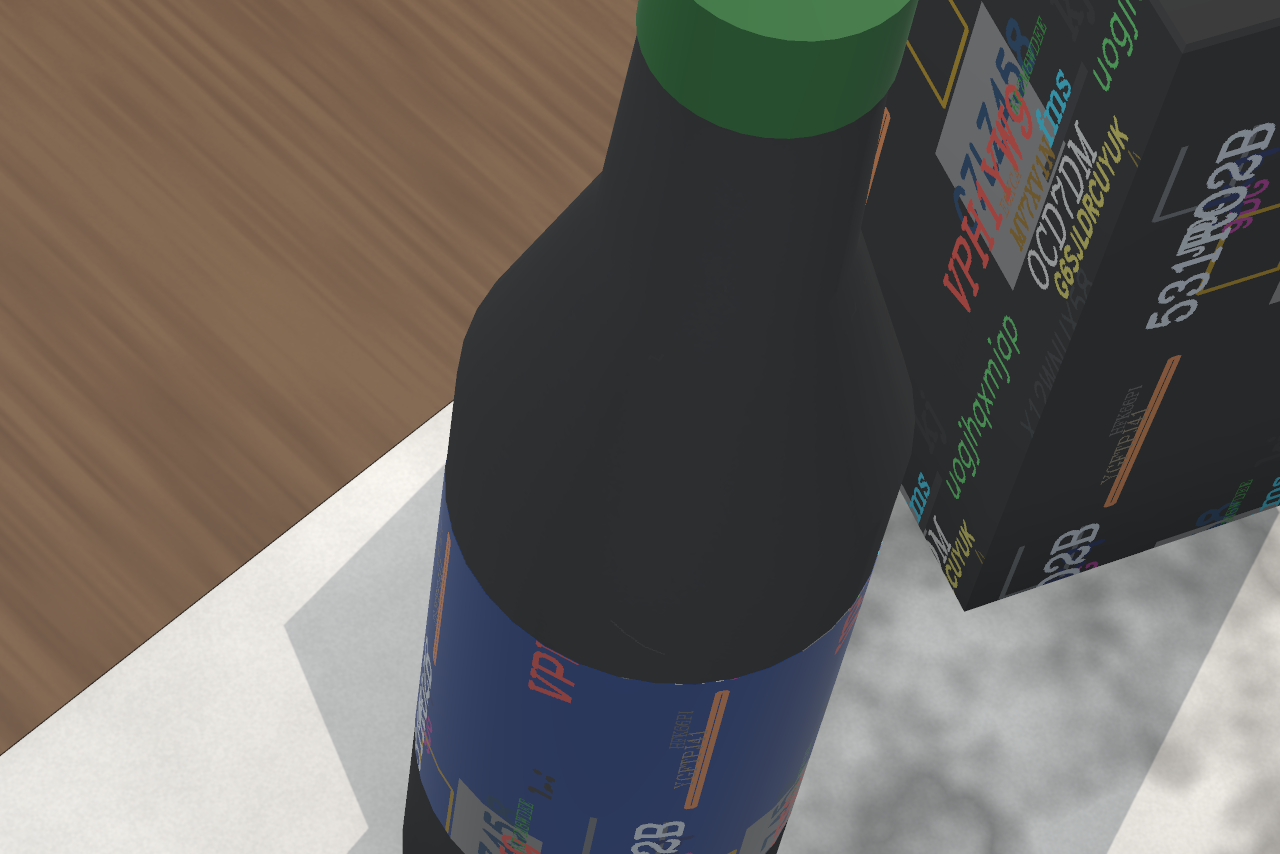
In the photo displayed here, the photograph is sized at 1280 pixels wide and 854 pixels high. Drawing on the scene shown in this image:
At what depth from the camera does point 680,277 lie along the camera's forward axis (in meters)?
0.397

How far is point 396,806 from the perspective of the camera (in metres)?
0.561

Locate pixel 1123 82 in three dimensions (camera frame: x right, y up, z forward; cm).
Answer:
(6.8, 4.8, 47.9)

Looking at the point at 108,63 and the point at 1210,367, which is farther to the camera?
the point at 108,63

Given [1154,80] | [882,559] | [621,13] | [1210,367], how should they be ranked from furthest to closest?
[621,13], [882,559], [1210,367], [1154,80]

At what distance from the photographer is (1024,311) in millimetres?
532

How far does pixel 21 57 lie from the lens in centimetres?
63.3

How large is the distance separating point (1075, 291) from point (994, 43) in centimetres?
3.9

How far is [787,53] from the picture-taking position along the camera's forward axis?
1.182 feet

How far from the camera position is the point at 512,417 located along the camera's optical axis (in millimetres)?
427

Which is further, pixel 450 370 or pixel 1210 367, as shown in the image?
pixel 450 370

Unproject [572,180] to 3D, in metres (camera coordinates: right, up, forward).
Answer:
(-0.012, 0.045, 0.632)

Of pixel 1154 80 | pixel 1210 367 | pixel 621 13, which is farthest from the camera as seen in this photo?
pixel 621 13

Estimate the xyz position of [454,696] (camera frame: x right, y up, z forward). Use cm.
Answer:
(-2.6, -3.8, 48.3)

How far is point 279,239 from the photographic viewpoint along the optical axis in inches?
24.31

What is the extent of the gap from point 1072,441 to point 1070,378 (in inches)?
0.88

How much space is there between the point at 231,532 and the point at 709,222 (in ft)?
0.708

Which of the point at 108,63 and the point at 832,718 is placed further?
the point at 108,63

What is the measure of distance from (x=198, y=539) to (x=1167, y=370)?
16.6 centimetres

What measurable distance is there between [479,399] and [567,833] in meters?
0.083

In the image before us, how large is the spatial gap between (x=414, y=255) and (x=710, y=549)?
8.12 inches

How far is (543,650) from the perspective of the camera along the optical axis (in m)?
0.450

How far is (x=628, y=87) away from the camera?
0.388 meters
